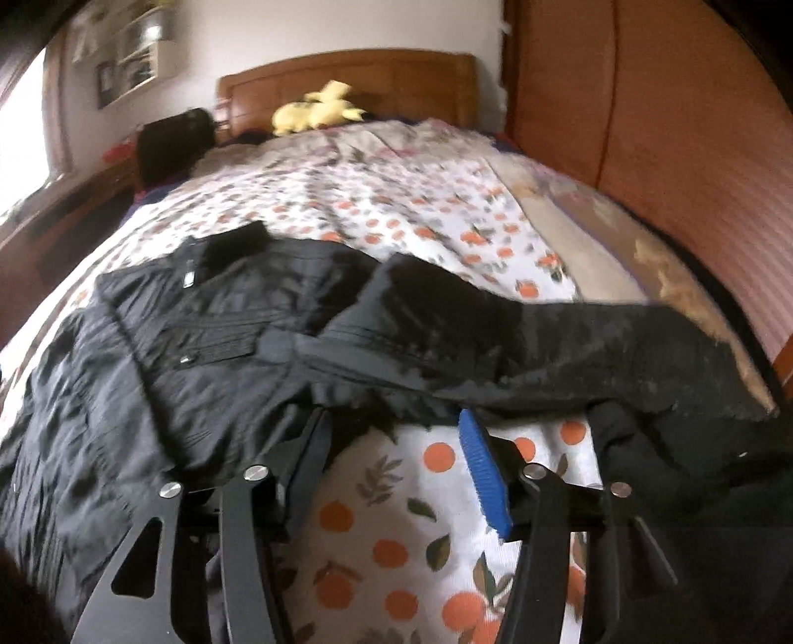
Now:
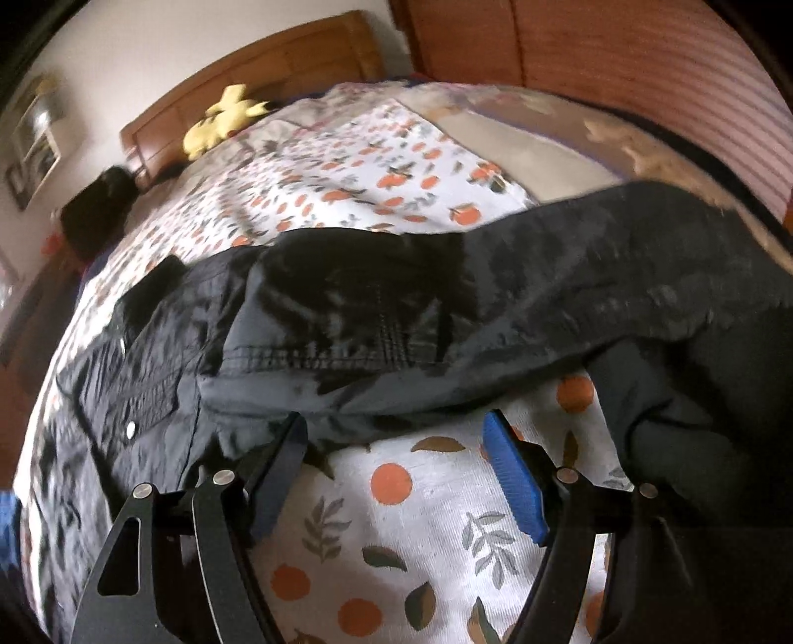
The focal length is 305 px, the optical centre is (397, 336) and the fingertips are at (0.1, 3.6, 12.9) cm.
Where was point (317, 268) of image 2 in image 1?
[429, 294]
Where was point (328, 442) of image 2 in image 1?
[408, 414]
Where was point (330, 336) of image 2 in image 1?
[428, 343]
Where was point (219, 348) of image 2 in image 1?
[322, 319]
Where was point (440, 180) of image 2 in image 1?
[514, 254]
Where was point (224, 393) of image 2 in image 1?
[330, 355]
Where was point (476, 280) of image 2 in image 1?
[526, 340]
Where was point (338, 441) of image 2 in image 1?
[415, 416]
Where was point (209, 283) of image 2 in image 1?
[304, 262]
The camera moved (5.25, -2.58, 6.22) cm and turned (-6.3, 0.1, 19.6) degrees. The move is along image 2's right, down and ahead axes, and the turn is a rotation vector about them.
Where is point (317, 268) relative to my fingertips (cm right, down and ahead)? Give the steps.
Same point in image 1: (429, 294)
Lens distortion: small
With the camera's turn undone = (429, 294) rotated by (6.3, -0.1, -19.6) degrees = (407, 251)
Disparity in x = 407 - 317 = 90 px
Pixels from centre = 407 - 397 = 10 px
Depth = (focal length × move right - pixels from centre × move ahead) / disparity = (305 × 5.25 - 10 × 6.22) / 90 = (1601.25 - 62.2) / 90 = 1539.05 / 90 = 17.1 cm
Right of the camera ≈ -4.7 cm
Down from the camera ≈ -4.0 cm
From the fingertips = (right, down, depth) - fingertips = (-4.7, -4.0, 17.1) - (0.1, 3.6, 12.9) = (-4.8, -7.6, 4.2) cm
Between the fingers? no
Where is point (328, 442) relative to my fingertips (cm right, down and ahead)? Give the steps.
Same point in image 1: (408, 414)
Lens distortion: small
With the camera's turn undone = (408, 414) rotated by (6.3, -0.1, -19.6) degrees = (427, 372)
Disparity in x = 427 - 328 = 99 px
Pixels from centre = 427 - 397 = 30 px
Depth = (focal length × move right - pixels from centre × move ahead) / disparity = (305 × 5.25 - 30 × 6.22) / 99 = (1601.25 - 186.6) / 99 = 1414.65 / 99 = 14.3 cm
Right of the camera ≈ -3.4 cm
Down from the camera ≈ 5.2 cm
From the fingertips = (right, down, depth) - fingertips = (-3.4, 5.2, 14.3) - (0.1, 3.6, 12.9) = (-3.5, 1.6, 1.4) cm
Between the fingers? no
